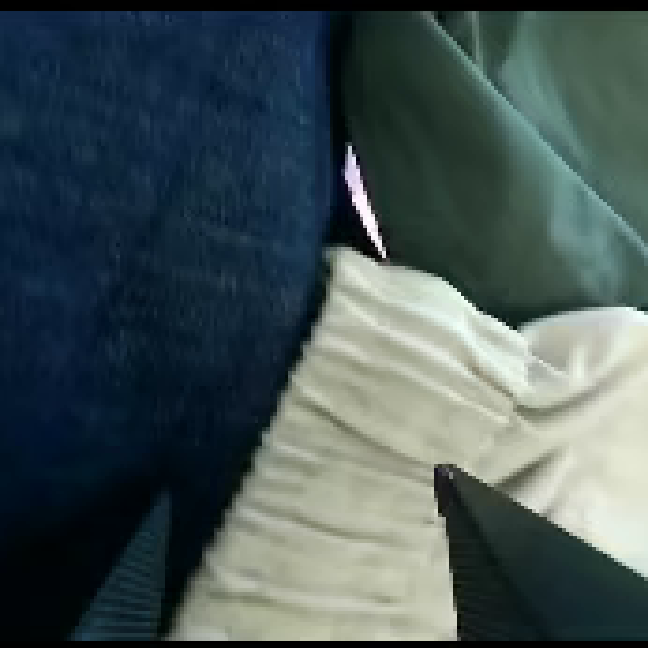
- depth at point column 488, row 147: 19.5 cm
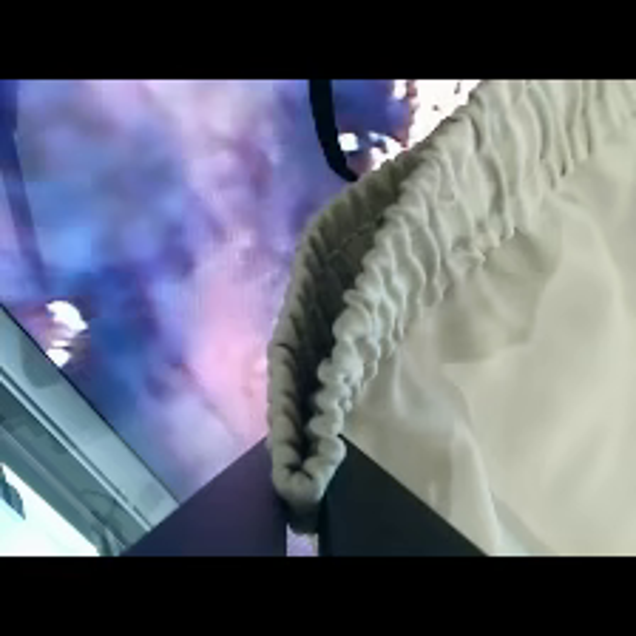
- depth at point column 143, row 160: 16.8 cm
